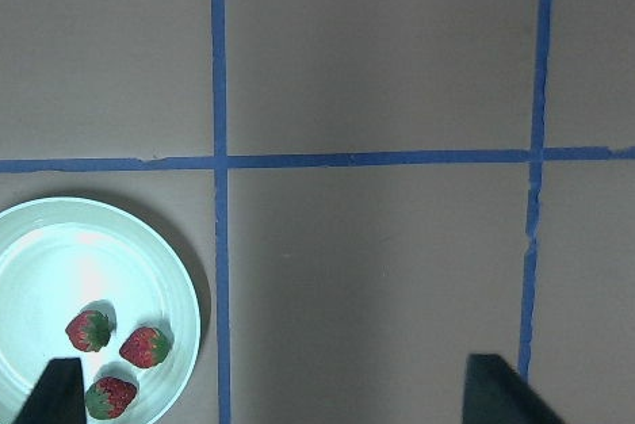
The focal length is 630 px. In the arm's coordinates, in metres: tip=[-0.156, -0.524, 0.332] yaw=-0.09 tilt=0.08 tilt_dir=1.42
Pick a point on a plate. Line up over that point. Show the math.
Plate: at (29, 282)
Going straight down, the gripper lands at: (250, 217)
Error right in the picture ~ -0.170 m
Error up in the picture ~ -0.049 m
Picture right, in the arm's axes = (cos(yaw), sin(yaw)) = (cos(-0.09), sin(-0.09)) = (0.996, -0.090)
Picture up, in the arm's axes = (-sin(yaw), cos(yaw)) = (0.090, 0.996)
Move = error right * picture right + error up * picture up = -0.170 * (0.996, -0.090) + (-0.049) * (0.090, 0.996) = (-0.174, -0.034) m
New position = tip + move = (-0.156, -0.524) + (-0.174, -0.034) = (-0.330, -0.558) m
Length of the move = sqrt((-0.174)**2 + (-0.034)**2) = 0.177 m
Lined up already (within 0.02 m)? 0.177 >= 0.02, so no
